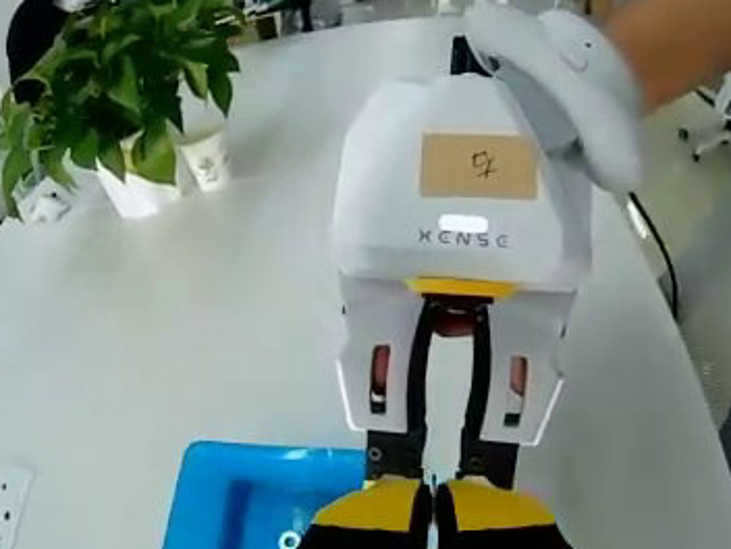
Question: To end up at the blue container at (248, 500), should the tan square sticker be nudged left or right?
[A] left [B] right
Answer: A

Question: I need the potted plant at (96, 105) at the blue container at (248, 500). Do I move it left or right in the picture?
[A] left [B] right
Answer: B

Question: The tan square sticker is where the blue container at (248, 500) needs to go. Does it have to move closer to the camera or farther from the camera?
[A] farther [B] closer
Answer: B

